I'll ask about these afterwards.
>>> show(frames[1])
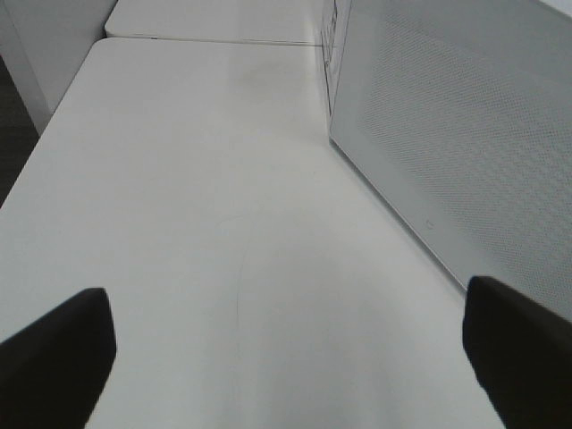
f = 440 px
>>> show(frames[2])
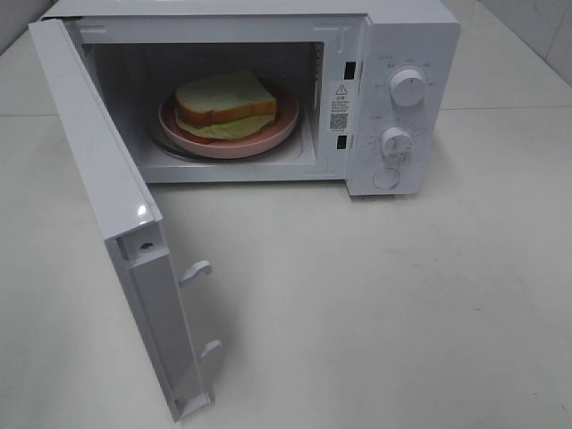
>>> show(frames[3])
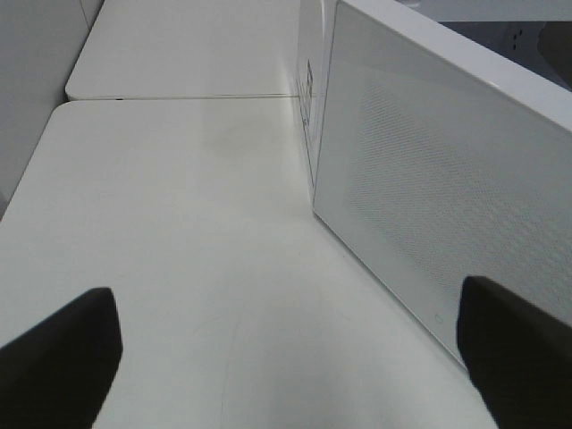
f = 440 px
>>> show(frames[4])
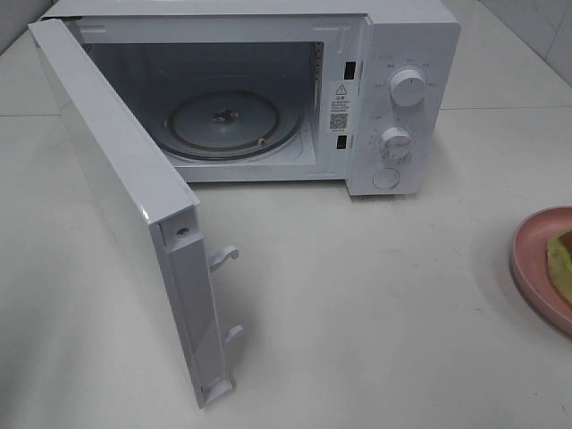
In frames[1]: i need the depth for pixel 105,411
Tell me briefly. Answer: 324 millimetres.
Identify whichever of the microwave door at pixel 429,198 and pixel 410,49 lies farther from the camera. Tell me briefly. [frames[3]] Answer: The microwave door at pixel 429,198, I'd say.
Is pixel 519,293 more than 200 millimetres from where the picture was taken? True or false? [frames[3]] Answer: true
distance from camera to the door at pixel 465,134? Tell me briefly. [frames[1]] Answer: Maybe 345 millimetres.
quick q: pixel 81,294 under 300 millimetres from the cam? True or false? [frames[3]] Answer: false
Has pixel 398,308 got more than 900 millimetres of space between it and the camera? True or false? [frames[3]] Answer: false
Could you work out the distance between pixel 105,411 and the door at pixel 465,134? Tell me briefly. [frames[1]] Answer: approx 340 millimetres
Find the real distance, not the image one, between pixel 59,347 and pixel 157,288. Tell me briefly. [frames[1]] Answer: approx 310 millimetres
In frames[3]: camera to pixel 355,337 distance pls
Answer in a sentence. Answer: It's 414 millimetres away.
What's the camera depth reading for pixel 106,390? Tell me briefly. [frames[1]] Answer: Somewhere near 334 millimetres.
